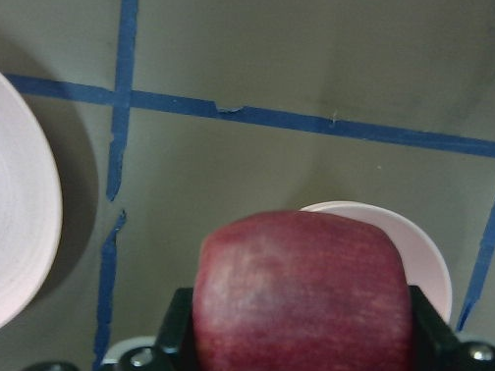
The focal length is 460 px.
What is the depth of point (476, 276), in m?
0.31
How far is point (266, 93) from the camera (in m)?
0.27
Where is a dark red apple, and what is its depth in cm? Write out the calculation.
Position in the image: (302, 314)
Edge pixels: (193, 323), (411, 323)
Apparent size = 411 - 193 = 218 px
Real size ~ 6.1 cm
Depth = focal length * real size / apparent size = 460 * 6.1 / 218 = 12.9 cm
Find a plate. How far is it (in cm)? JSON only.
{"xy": [1, 200], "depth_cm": 27.5}
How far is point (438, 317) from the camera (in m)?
0.13
